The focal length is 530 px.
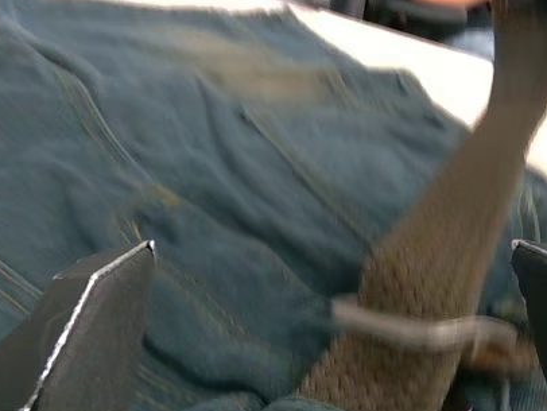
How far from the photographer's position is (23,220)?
220 mm

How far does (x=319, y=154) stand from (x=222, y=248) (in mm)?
117

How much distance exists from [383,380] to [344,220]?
11.4 cm

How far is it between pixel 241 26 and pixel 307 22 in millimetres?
127

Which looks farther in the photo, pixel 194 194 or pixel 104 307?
pixel 194 194

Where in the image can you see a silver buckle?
(422, 332)

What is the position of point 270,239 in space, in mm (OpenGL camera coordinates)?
(-1, -15, -239)

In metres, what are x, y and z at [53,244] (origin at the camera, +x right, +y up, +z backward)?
(-0.087, -0.016, -0.213)

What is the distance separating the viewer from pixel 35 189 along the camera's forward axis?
23.6cm

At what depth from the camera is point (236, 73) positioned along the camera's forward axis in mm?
397

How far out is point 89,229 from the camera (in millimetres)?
222

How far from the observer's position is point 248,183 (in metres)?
0.274

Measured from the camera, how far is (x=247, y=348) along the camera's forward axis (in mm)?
188

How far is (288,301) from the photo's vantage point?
8.25 inches

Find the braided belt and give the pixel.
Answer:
(427, 294)

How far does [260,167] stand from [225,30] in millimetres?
237

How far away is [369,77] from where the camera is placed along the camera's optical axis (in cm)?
44.2

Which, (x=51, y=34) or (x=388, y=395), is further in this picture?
(x=51, y=34)

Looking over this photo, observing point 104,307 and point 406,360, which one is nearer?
point 104,307
